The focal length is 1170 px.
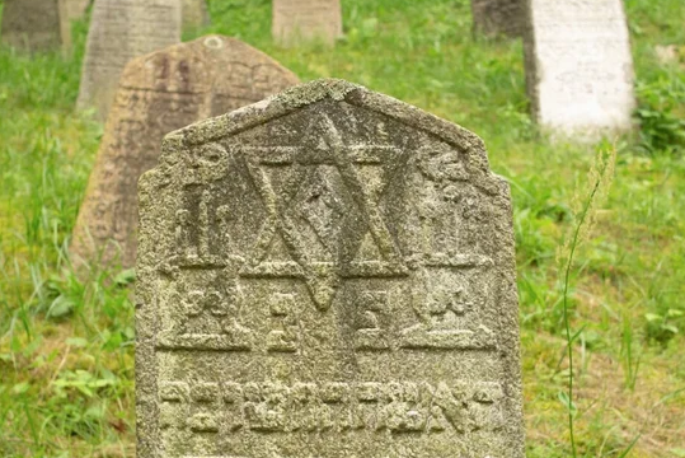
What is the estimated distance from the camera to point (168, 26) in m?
7.60

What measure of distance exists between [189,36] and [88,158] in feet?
15.1

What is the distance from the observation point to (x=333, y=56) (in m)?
9.30

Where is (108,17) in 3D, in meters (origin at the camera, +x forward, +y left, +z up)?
(7.66, 1.53, 1.38)

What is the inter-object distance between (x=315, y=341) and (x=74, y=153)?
4.12m

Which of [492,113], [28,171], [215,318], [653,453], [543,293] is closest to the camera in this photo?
[215,318]

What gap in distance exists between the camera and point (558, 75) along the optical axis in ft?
24.8

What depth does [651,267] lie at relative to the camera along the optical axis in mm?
5267

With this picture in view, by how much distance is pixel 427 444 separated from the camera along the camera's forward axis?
2871 mm

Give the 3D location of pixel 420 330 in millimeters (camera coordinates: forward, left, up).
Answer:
(2849, -188, -245)

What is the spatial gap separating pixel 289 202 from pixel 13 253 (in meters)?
2.62

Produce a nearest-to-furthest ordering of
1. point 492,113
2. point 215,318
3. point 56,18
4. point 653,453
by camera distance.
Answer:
point 215,318 < point 653,453 < point 492,113 < point 56,18

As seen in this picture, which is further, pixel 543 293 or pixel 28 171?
pixel 28 171

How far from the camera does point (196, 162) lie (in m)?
2.84

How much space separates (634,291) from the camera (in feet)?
16.7

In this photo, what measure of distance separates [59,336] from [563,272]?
2.20 meters

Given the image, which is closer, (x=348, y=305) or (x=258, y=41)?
(x=348, y=305)

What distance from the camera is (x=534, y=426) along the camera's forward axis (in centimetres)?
409

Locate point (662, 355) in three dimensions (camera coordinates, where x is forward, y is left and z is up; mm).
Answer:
(4591, -1250, -494)

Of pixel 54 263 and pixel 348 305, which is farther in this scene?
pixel 54 263

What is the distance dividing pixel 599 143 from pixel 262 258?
473 cm

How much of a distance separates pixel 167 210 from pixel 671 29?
25.0 feet

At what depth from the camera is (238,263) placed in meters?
2.84
